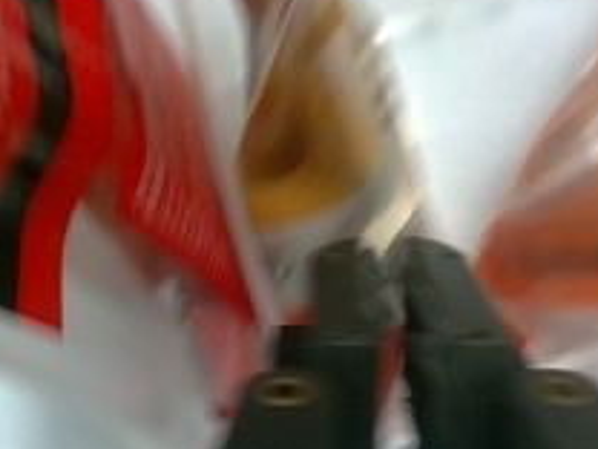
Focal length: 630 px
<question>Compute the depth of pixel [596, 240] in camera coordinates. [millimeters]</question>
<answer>Looking through the camera, pixel [596, 240] is about 124 millimeters away.</answer>
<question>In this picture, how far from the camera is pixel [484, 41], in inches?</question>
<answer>In this image, the depth of pixel [484, 41] is roughly 8.3 inches.</answer>
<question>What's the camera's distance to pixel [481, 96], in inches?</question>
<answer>The z-distance from the camera to pixel [481, 96] is 7.9 inches.</answer>
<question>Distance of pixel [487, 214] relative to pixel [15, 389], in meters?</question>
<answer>The distance separating pixel [15, 389] and pixel [487, 214] is roughly 0.142 meters.</answer>
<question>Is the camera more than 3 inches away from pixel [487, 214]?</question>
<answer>yep</answer>
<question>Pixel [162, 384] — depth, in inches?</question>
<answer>Pixel [162, 384] is at a depth of 6.6 inches.</answer>
